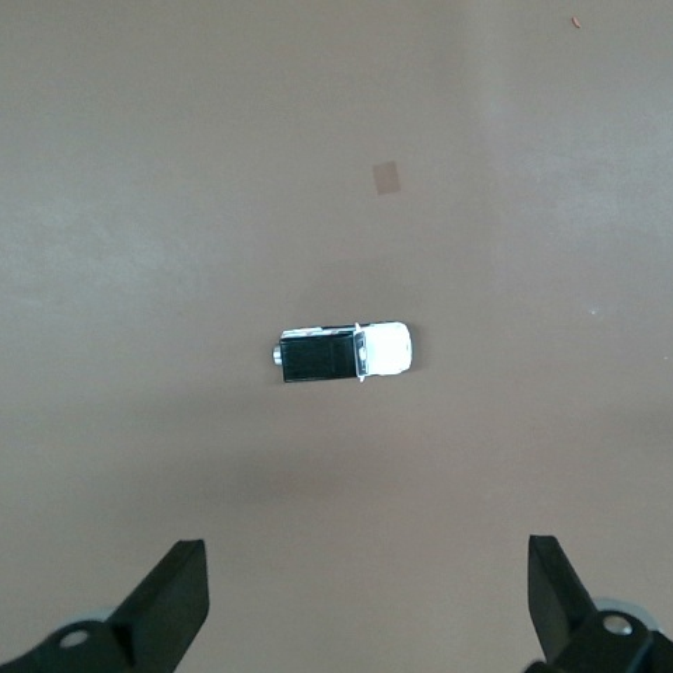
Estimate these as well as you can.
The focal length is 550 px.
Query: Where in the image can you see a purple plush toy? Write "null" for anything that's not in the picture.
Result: null
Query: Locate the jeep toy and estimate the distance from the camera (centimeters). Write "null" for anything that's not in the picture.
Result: column 347, row 352, 52.2cm
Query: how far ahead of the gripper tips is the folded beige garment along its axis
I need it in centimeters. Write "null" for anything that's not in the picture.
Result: null
